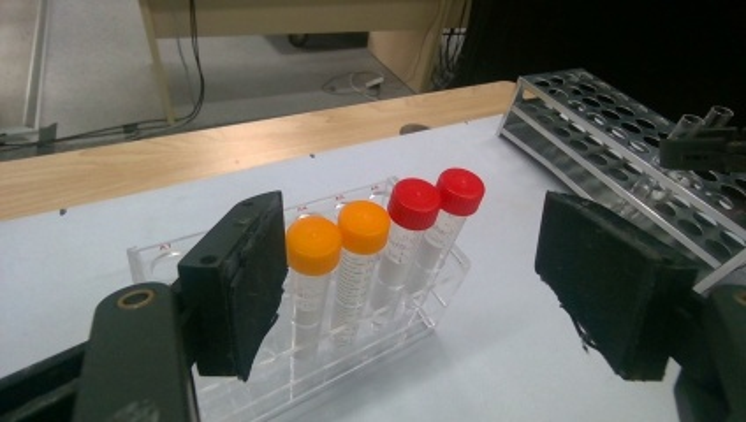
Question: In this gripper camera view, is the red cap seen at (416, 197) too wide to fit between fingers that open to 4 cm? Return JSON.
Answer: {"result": false}

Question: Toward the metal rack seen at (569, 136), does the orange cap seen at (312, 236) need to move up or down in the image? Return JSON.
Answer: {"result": "up"}

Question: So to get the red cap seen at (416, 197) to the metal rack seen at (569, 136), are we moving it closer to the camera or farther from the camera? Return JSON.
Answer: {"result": "farther"}

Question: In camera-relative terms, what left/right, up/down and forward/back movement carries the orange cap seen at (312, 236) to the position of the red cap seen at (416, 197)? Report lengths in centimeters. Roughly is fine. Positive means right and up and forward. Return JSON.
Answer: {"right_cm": 4, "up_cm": 1, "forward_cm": 2}

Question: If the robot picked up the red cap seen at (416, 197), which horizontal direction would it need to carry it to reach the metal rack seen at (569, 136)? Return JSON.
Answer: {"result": "right"}

